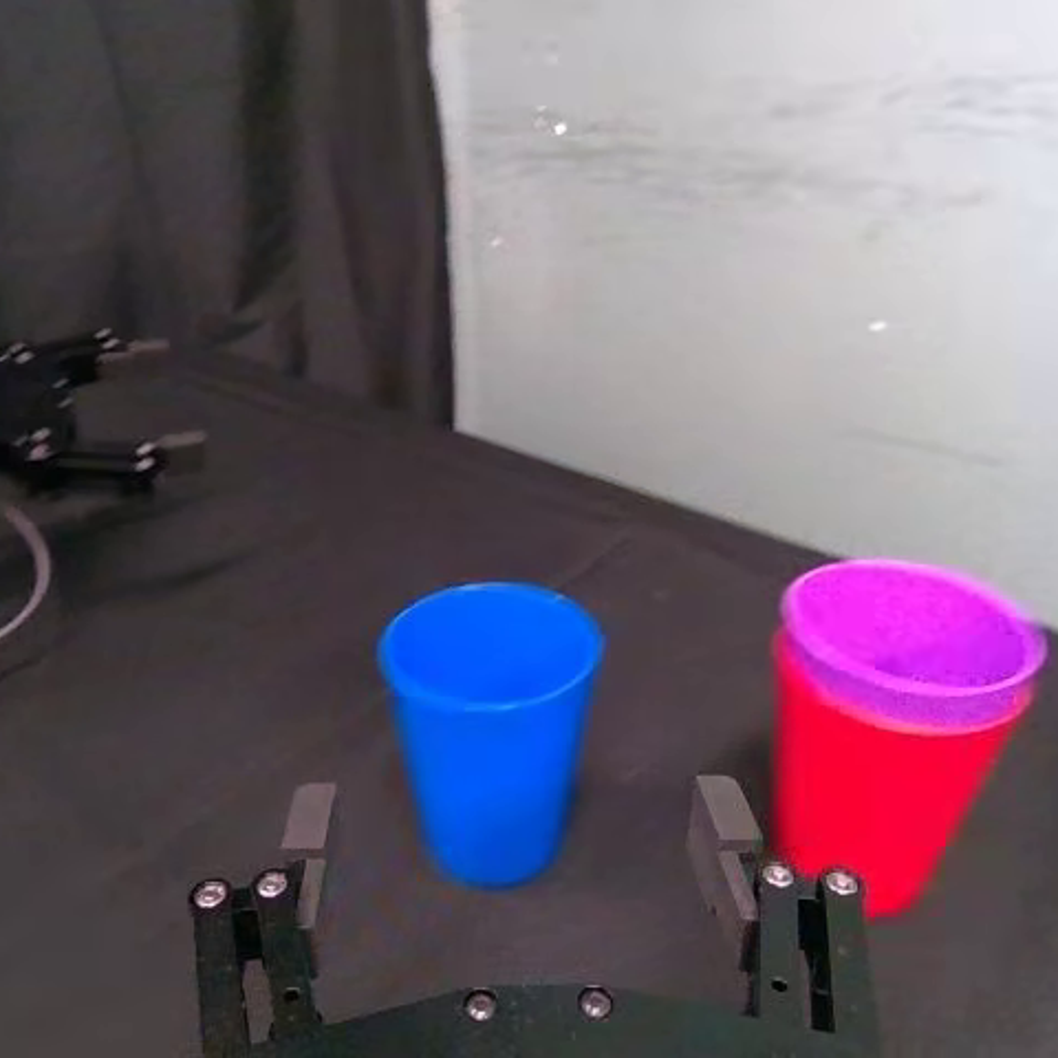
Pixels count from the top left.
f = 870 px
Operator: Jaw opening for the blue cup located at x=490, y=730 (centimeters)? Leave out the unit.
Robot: 5.6
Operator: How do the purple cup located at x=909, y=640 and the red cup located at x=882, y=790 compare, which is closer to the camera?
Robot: red cup
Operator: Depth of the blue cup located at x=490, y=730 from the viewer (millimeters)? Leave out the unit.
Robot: 235
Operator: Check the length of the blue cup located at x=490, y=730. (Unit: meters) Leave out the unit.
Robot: 0.098
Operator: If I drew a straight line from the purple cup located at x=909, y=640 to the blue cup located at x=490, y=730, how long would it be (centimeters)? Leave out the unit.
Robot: 13.8
